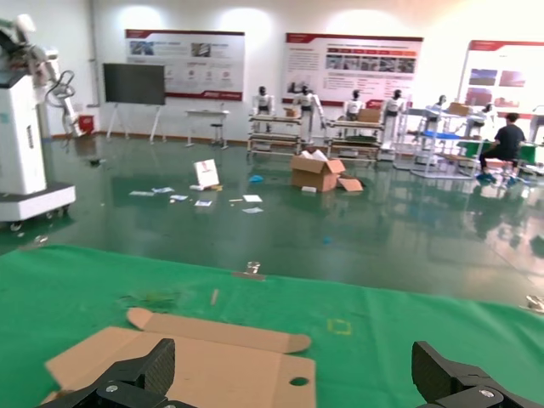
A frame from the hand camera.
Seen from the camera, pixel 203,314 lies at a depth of 2 ft.
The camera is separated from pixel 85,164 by 17 ft.
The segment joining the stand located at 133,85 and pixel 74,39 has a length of 4 ft.
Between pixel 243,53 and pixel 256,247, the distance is 17 ft.
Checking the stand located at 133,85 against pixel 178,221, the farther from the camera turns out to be the stand located at 133,85.
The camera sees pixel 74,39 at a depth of 21 ft.
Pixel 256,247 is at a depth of 9 ft.
